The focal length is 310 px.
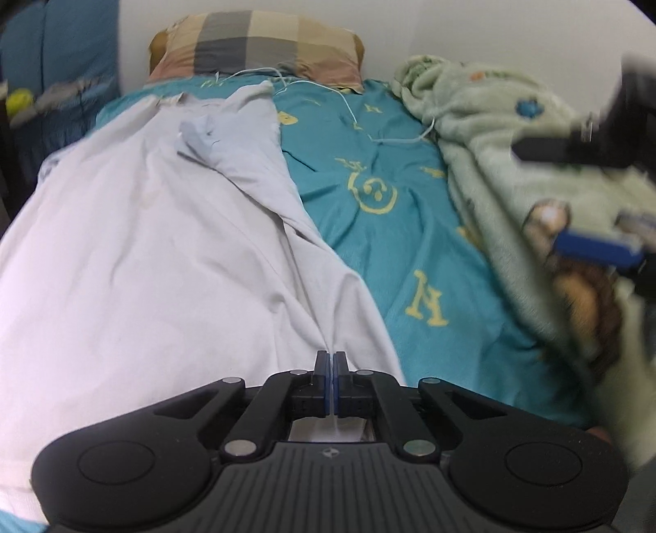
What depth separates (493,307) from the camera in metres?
0.29

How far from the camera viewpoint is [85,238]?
236 millimetres

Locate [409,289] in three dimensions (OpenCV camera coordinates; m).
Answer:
(0.071, 0.004, 0.273)

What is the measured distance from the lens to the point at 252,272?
23.3cm

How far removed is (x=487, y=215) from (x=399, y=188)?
5.25 inches

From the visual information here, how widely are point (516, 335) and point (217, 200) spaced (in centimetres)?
33.9

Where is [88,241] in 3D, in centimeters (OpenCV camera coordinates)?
(-24.2, -4.4, 23.3)

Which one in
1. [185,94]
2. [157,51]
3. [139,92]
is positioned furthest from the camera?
[157,51]

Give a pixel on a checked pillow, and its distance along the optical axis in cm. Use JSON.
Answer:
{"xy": [254, 41], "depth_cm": 79.5}

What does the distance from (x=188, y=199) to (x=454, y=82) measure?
2.086ft

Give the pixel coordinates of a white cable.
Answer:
[402, 141]

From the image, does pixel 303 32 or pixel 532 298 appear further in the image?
pixel 303 32

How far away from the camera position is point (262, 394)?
0.09 meters

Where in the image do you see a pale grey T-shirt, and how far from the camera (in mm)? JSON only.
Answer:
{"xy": [144, 246], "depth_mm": 240}

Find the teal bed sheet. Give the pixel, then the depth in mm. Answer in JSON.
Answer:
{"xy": [390, 230], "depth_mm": 331}

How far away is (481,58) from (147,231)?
122.7cm

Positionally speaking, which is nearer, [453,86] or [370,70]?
[453,86]

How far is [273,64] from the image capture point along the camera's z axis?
826mm

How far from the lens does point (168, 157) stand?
347 mm

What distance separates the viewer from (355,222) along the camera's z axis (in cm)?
32.4

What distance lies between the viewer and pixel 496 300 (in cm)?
30.7
